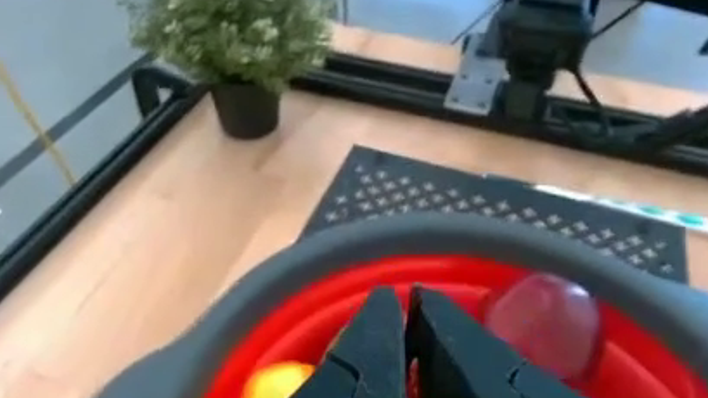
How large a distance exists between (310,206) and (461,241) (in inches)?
12.84

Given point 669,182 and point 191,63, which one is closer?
point 191,63

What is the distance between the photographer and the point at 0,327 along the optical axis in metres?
0.427

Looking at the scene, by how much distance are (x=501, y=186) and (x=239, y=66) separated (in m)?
0.266

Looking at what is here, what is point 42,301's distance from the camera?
17.55 inches

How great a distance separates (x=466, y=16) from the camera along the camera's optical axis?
8.723 ft

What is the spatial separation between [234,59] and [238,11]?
0.133ft

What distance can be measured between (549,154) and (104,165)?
45.9cm

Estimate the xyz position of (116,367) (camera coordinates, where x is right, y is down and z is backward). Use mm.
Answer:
(-173, 123, -405)

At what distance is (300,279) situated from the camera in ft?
0.679

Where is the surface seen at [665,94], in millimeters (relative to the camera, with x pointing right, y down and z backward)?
(386, -130, -691)

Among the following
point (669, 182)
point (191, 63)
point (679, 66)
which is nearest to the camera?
point (191, 63)

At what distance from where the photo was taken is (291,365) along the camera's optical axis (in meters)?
0.189

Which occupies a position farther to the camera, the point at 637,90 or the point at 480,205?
the point at 637,90

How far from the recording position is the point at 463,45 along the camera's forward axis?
0.753 meters

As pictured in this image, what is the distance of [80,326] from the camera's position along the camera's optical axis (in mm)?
430

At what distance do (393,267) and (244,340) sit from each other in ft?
0.216

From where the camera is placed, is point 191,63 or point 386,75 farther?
point 386,75

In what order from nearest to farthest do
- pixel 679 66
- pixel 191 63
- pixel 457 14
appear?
1. pixel 191 63
2. pixel 679 66
3. pixel 457 14

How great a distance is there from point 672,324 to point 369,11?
8.700 ft

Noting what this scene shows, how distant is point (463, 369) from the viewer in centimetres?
7.2

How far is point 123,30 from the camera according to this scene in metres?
2.631

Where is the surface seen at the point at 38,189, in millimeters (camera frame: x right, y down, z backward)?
(-1039, -31, -1843)
